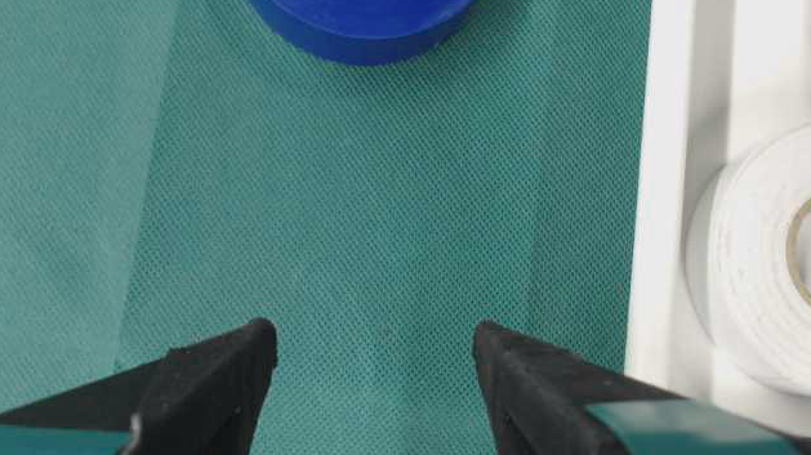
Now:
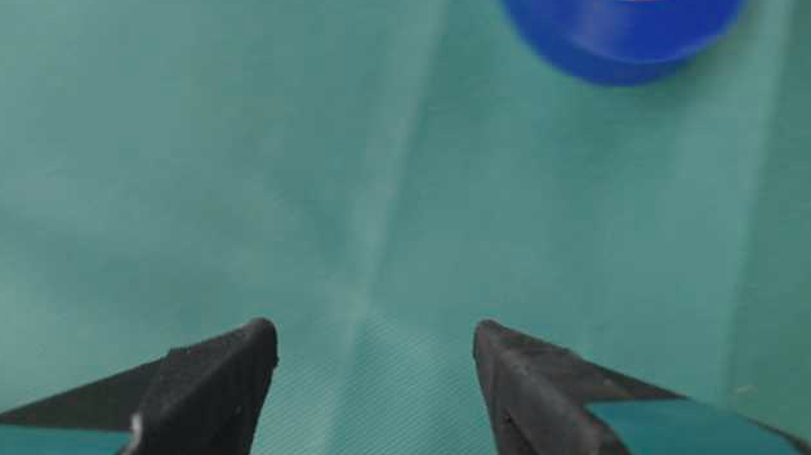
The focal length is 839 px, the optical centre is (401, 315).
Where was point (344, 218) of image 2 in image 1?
[86, 254]
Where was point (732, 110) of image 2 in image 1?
[512, 73]
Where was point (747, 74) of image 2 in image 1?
[524, 31]
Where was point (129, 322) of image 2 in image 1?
out of view
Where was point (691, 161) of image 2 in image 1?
[472, 137]
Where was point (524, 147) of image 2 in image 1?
[282, 146]
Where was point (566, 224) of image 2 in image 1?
[339, 226]
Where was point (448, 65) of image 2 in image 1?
[185, 66]
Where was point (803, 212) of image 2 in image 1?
[602, 175]
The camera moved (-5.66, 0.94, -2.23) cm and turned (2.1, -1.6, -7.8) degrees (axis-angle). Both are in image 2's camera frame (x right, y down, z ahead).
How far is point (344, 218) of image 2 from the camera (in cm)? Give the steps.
In image 1: (86, 254)
Lens distortion: small
With the camera's turn undone = (86, 254) rotated by (-2.1, 1.6, 7.8) degrees = (122, 245)
Disparity in x = 122 - 344 = -222 px
Pixels from centre = 122 - 401 = -279 px
Depth = (focal length × move right - pixels from centre × move ahead) / disparity = (839 × (-5.66) - (-279) × (-2.23)) / (-222) = (-4748.74 - 622.17) / (-222) = -5370.91 / (-222) = 24.2 cm
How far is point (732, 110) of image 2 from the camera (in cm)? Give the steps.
In image 1: (512, 73)
Lens distortion: small
With the camera's turn undone = (512, 73) rotated by (-2.1, 1.6, 7.8) degrees = (564, 124)
Disparity in x = 564 - 732 = -168 px
Pixels from centre = 564 - 401 = 163 px
Depth = (focal length × move right - pixels from centre × move ahead) / disparity = (839 × (-5.66) - 163 × (-2.23)) / (-168) = (-4748.74 - (-363.49)) / (-168) = -4385.25 / (-168) = 26.1 cm
